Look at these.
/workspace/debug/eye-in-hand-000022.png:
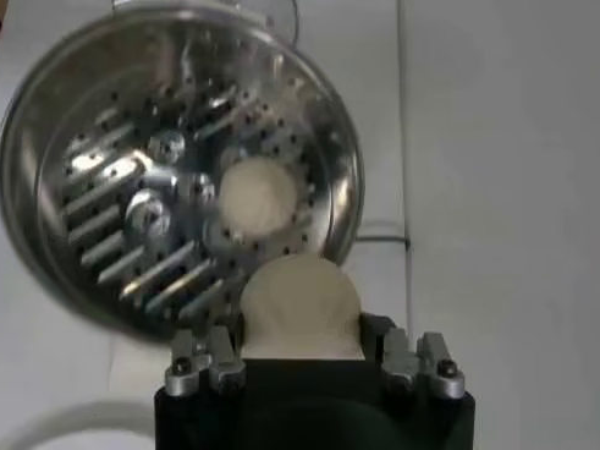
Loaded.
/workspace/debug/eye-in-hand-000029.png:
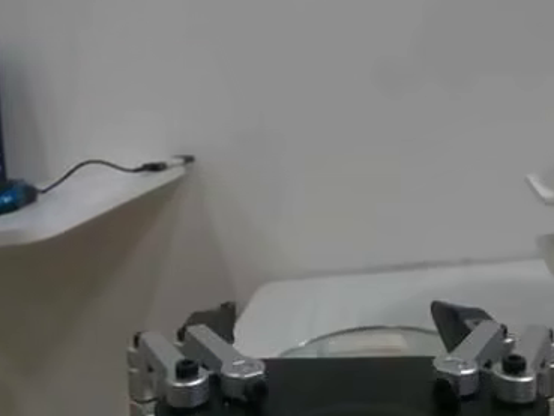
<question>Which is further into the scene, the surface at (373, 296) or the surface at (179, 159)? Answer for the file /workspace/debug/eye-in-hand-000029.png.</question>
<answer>The surface at (179, 159) is further.</answer>
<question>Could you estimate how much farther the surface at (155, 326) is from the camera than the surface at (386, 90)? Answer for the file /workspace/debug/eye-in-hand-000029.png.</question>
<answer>19.1 centimeters farther.</answer>
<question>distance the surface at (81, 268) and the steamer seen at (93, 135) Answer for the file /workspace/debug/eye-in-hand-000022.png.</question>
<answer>It comes to 12.2 centimeters.</answer>
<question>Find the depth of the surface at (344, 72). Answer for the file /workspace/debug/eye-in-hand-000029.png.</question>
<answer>Maybe 71.4 centimeters.</answer>
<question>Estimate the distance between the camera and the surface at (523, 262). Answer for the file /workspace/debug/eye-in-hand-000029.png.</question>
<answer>Around 70.0 centimeters.</answer>
